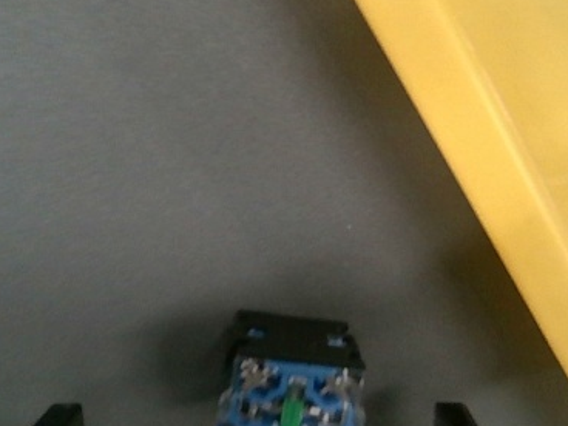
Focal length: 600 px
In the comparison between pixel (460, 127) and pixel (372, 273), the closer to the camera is pixel (460, 127).
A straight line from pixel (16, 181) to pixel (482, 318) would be 13.9 centimetres long.
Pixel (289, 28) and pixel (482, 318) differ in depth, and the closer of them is pixel (289, 28).
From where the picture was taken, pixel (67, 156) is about 15.9 centimetres away.
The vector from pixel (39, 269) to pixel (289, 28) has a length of 9.5 centimetres.
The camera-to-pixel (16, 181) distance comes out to 15.9 centimetres.
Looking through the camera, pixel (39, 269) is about 16.6 centimetres away.
